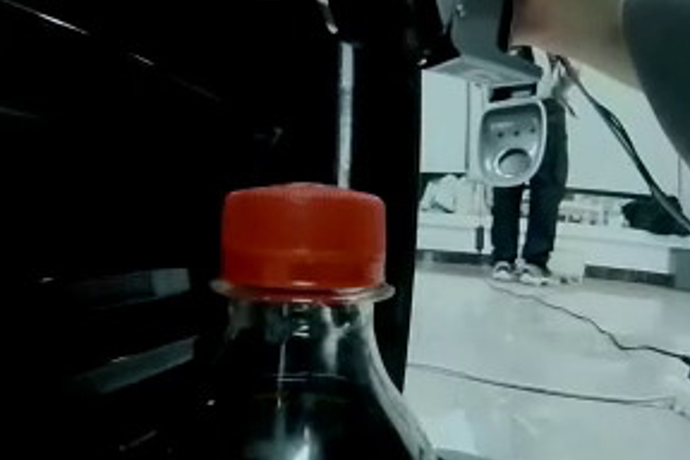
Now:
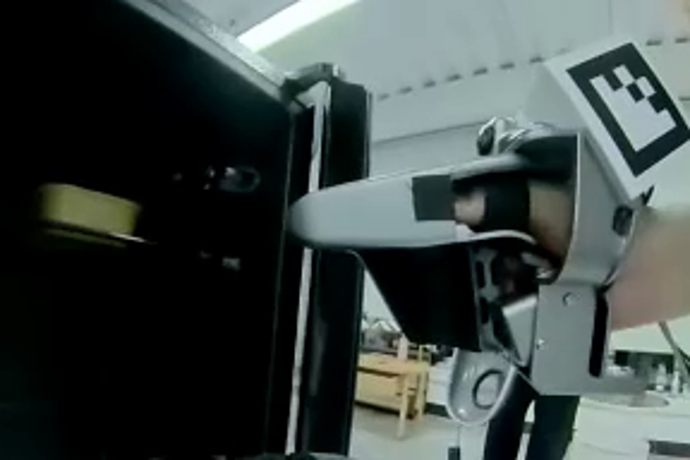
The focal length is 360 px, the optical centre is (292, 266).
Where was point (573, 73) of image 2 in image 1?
moved
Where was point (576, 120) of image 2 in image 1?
moved
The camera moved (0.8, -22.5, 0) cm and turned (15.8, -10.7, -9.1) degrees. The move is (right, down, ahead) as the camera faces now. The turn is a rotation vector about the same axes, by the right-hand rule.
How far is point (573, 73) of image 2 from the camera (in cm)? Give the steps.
Match in image 1: it moved, so can't triangulate
Depth ≈ 12.3 cm
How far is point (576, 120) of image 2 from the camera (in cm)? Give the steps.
Match in image 1: it moved, so can't triangulate
Depth ≈ 12.3 cm
